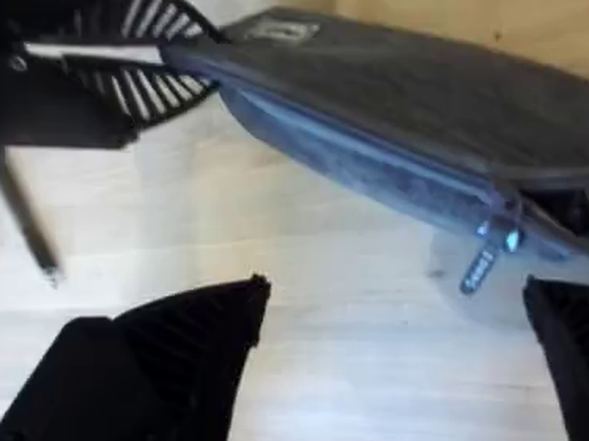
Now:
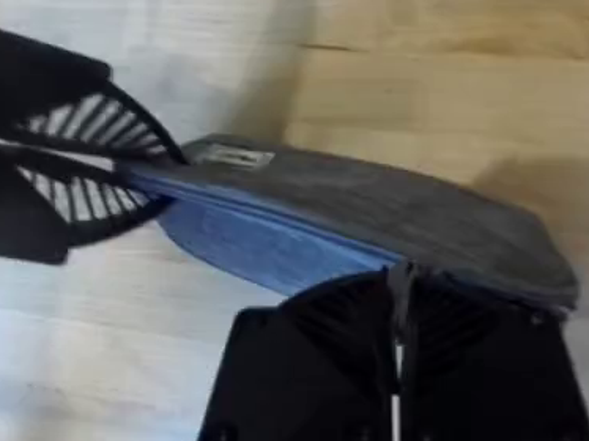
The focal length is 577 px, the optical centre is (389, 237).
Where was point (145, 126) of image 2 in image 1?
[176, 8]
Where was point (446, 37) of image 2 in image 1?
out of view
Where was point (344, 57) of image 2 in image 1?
out of view
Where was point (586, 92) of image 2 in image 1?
out of view
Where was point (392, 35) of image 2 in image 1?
out of view
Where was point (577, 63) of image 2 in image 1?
out of view
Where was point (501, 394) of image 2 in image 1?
on the gripper
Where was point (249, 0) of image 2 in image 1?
out of view
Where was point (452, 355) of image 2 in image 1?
on the gripper
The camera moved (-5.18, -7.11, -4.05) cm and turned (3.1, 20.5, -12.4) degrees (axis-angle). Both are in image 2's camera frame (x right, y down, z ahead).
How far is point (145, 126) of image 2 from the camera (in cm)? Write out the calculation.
Same point in image 1: (176, 8)
Lens distortion: small
Corrected for the turn = (176, 8) rotated by (-3.1, -20.5, 12.4) degrees = (-28, -73)
Parallax in y = -73 - 126 = -199 px
Pixels from centre = -73 - 237 = -310 px
Depth = (focal length * move down - pixels from centre * move ahead) / parallax = (577 * (-7.11) - (-310) * (-4.05)) / (-199) = (-4102.47 - 1255.5) / (-199) = -5357.97 / (-199) = 26.9 cm
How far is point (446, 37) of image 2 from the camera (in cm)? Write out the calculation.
Same point in image 1: out of view, so can't triangulate
Depth ≈ 32.4 cm
